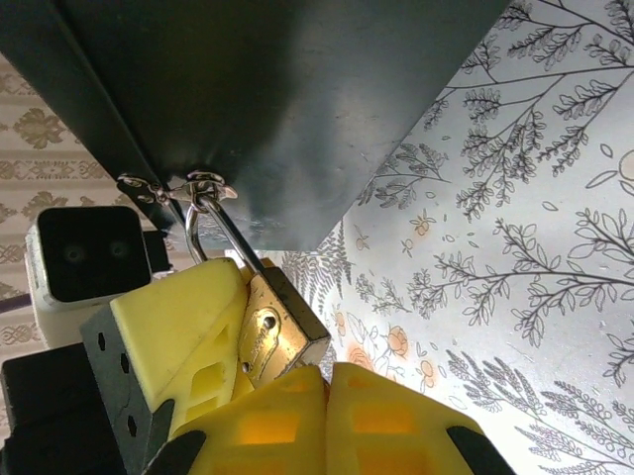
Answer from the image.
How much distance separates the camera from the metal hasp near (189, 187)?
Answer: Around 12.5 centimeters.
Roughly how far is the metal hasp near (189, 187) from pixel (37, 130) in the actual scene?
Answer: Around 71.3 centimeters.
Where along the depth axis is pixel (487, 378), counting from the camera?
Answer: Around 16.0 centimeters.
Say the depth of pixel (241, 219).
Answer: Around 16.8 centimeters.
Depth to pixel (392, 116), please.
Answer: Around 10.0 centimeters.
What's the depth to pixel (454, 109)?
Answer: Around 16.7 centimeters.
